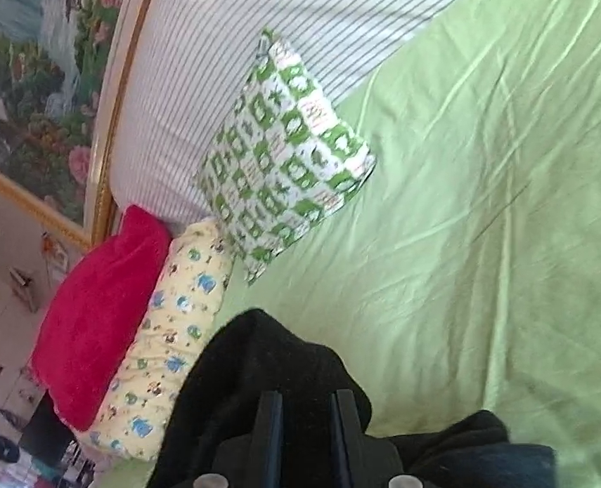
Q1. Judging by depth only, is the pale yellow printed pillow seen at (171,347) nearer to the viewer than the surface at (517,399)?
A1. No

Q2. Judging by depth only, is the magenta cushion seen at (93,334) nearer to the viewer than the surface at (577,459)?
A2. No

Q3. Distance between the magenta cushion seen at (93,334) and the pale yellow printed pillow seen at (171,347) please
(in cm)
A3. 15.8

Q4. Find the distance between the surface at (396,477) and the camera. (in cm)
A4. 7.7

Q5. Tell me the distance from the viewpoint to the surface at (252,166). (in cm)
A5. 60.2

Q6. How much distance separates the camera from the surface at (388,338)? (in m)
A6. 0.309

